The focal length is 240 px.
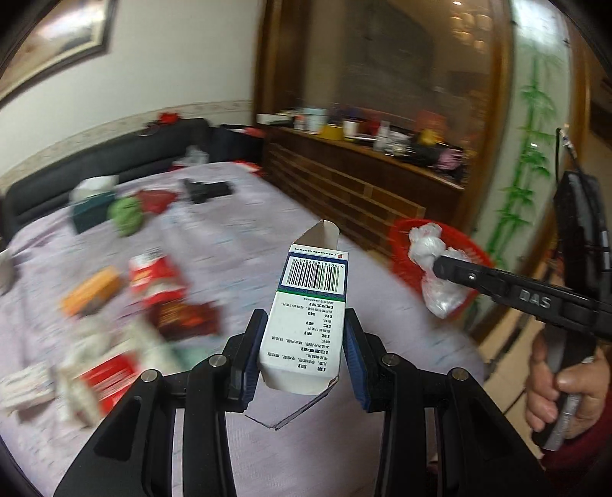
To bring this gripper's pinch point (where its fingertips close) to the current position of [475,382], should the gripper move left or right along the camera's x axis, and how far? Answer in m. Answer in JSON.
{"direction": "right", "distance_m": 0.058}

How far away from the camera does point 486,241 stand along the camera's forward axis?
2.017 feet

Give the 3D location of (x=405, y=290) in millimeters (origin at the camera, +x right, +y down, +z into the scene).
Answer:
(143, 51, 312)

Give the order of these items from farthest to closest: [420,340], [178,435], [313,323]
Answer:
[420,340] > [178,435] > [313,323]

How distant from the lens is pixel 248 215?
450 millimetres

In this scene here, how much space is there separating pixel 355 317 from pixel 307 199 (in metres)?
0.997

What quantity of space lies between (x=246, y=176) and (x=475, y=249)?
0.601 metres

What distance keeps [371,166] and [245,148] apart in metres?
0.860

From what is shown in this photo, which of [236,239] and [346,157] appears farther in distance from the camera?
[346,157]

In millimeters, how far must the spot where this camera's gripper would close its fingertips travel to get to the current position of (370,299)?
187

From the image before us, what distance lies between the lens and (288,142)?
1.073 meters

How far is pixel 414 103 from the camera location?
0.656 meters

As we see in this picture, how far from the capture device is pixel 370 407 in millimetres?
63

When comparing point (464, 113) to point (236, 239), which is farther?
point (464, 113)

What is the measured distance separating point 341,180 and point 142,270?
0.754 metres

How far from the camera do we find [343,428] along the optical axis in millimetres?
163

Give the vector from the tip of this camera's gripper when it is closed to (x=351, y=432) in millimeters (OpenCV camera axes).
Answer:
(41, 120, 30)

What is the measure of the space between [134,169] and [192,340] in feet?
4.725

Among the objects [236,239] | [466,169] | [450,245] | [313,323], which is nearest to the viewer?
[313,323]

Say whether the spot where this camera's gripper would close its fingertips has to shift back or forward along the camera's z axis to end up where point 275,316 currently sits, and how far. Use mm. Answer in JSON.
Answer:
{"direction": "back", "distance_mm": 29}

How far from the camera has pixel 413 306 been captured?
0.287 meters

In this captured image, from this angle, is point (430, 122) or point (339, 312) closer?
point (339, 312)

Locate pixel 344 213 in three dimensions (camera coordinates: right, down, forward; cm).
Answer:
(15.2, -16.3, 90.2)

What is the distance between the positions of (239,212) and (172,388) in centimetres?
42.4

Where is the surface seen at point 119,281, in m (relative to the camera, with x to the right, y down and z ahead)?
(-0.261, 0.038, 0.255)

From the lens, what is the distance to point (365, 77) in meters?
0.777

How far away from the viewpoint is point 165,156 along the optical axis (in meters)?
1.214
